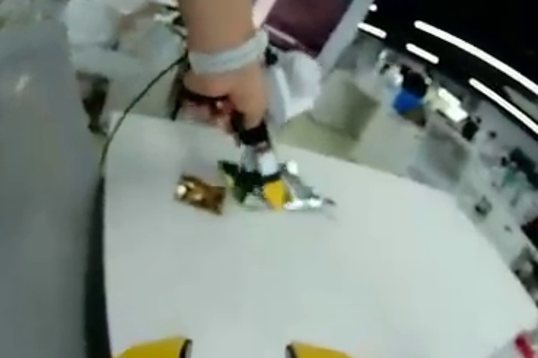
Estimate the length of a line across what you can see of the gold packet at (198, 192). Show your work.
Actual span ≈ 6.3 cm
Edges: (176, 185), (223, 201)
Apparent span = √((223 − 176)² + (201 − 185)²) = 50 px
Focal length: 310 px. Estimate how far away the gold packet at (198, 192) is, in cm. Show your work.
Depth = focal length × actual span ÷ apparent span = 310 × 6.3 ÷ 50 = 39.1 cm
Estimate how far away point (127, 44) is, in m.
1.47
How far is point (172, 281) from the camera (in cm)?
27.3
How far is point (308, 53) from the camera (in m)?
0.66
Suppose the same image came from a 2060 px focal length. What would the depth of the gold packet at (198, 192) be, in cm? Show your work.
Depth = focal length × actual span ÷ apparent span = 2060 × 6.3 ÷ 50 = 259.6 cm
